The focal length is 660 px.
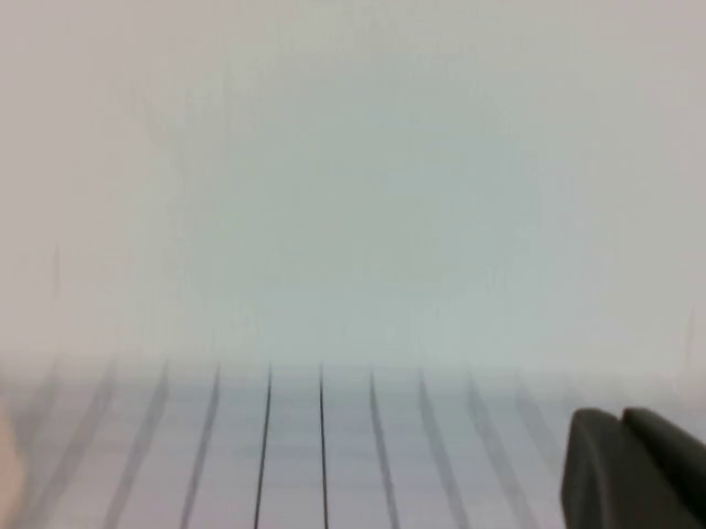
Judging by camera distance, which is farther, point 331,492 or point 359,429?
point 359,429

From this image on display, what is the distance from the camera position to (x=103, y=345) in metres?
0.633

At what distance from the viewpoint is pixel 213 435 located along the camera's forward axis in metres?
0.541

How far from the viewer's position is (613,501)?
0.277ft

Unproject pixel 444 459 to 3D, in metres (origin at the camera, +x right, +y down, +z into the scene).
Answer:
(0.085, 0.158, 0.561)

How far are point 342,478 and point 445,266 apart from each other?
23.7 centimetres

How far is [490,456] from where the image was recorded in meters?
0.574

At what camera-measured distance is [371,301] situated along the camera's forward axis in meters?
0.655

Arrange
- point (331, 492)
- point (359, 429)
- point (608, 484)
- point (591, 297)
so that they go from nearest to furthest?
1. point (608, 484)
2. point (331, 492)
3. point (359, 429)
4. point (591, 297)

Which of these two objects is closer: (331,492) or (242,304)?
(331,492)

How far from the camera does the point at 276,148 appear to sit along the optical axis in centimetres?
59.2

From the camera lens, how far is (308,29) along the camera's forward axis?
560mm

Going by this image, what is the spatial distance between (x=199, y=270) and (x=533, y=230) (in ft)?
1.063

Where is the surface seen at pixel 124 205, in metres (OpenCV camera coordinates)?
(-0.196, -0.059, 0.595)

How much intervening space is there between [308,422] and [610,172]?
14.50 inches

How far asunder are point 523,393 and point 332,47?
0.384m

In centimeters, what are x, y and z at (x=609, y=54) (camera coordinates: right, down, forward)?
(23.6, -19.4, 59.5)

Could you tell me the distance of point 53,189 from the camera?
584 mm

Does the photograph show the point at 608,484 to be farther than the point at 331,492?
No

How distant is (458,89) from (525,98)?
0.063m

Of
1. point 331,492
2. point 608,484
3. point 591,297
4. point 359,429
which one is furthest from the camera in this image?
point 591,297

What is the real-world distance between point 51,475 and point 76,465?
0.72 inches

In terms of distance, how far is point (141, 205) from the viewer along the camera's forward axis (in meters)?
0.597
